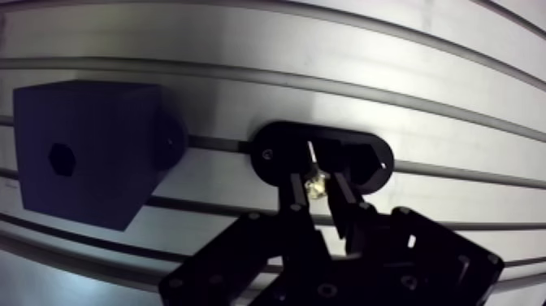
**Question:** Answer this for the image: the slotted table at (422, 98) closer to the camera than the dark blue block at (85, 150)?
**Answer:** no

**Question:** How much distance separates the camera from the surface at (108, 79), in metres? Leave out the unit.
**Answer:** 0.201

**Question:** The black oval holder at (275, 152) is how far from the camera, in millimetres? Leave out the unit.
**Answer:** 208

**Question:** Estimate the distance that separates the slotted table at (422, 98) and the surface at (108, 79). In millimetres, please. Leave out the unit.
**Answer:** 232

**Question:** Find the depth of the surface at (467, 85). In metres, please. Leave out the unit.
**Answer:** 0.207

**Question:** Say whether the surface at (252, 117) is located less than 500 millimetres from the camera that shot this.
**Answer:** yes

